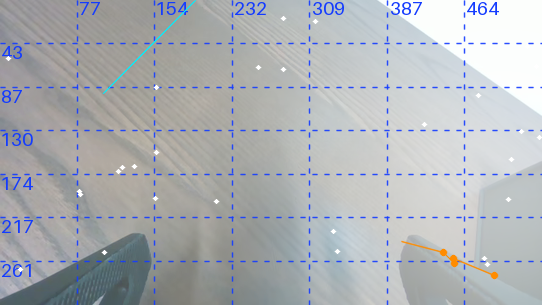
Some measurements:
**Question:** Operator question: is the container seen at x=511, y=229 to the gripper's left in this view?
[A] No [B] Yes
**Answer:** A

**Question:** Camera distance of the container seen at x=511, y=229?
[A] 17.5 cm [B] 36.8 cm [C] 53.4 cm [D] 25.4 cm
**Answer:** D

